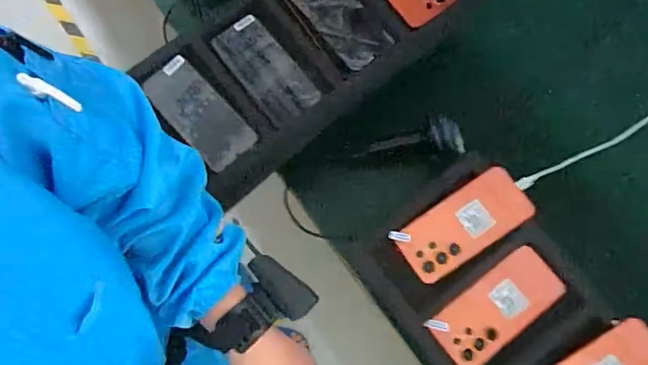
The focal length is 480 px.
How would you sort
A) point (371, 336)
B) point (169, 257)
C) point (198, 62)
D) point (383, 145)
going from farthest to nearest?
point (371, 336), point (383, 145), point (198, 62), point (169, 257)

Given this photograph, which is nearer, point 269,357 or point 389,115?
point 269,357

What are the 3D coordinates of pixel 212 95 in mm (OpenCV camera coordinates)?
(-152, -118, 659)

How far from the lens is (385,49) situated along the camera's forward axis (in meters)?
0.682

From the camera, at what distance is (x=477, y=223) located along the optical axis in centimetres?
62.8

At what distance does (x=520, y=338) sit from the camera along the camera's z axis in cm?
61.2

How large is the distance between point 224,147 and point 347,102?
183 mm

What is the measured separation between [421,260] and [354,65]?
0.940ft

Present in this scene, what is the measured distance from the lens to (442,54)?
68.5 cm

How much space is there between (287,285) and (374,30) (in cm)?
39.8

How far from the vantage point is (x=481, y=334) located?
0.611 meters

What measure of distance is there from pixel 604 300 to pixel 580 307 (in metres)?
0.029

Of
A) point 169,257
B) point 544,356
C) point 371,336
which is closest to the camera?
point 169,257

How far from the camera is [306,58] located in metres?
0.679

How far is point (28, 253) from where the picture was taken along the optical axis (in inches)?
10.35

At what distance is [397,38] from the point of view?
26.75 inches

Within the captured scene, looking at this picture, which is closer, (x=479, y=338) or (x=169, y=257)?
(x=169, y=257)

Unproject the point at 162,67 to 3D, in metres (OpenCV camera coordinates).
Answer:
(-0.218, -0.155, 0.651)

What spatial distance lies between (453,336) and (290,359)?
234mm

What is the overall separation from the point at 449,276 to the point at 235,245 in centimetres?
31.9

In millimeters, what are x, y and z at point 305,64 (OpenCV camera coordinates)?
(-26, -166, 677)

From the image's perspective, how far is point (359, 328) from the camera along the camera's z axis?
4.577ft
